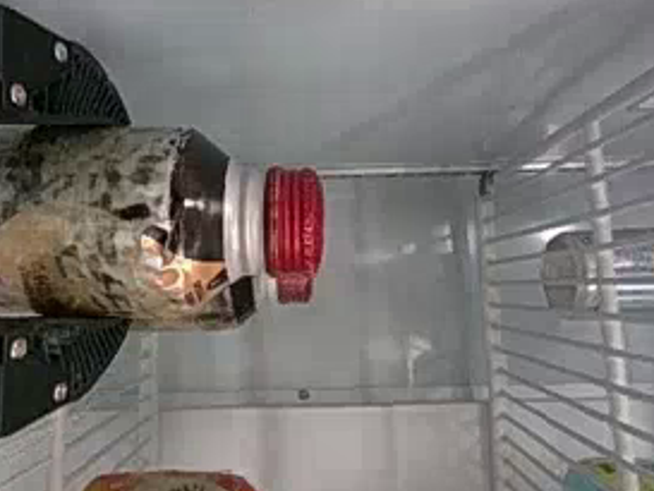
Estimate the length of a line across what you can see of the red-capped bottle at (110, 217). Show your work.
Real span ~ 5.7 cm
Opposite edges: (110, 128), (110, 314)
Span in the image = 314 - 128 = 186 px
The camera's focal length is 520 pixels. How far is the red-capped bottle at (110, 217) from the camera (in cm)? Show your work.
Depth = focal length * real span / span in the image = 520 * 5.7 / 186 = 15.9 cm
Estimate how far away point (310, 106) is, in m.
0.28
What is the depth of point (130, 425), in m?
0.41
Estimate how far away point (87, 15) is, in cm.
17.9
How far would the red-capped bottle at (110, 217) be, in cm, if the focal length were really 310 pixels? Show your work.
Depth = focal length * real span / span in the image = 310 * 5.7 / 186 = 9.5 cm
